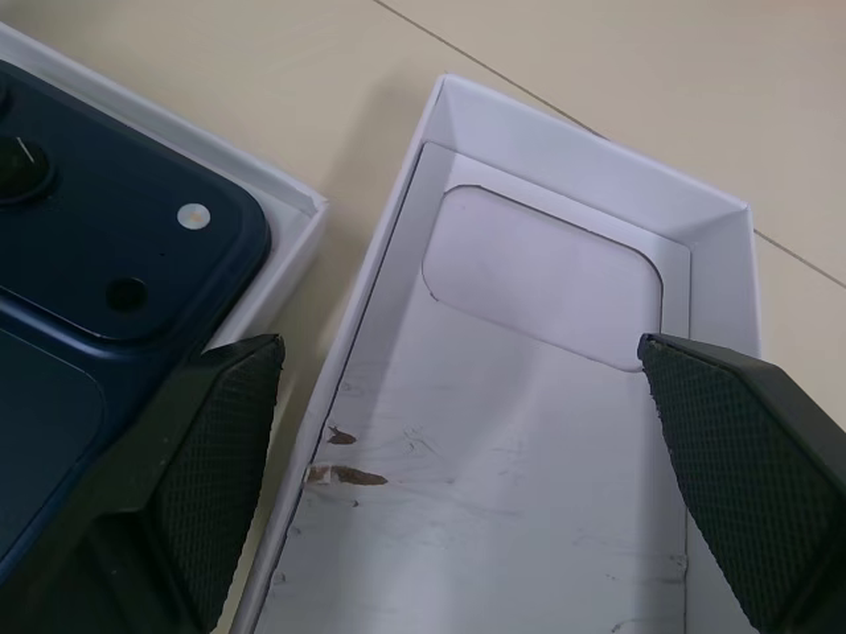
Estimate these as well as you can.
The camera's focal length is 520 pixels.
Q: Report the longest visible dimension of the thin insert. Measure in metres.
A: 0.072 metres.
Q: Next, the distance between the lid and the thin insert. Measure in metres.
A: 0.042 metres.
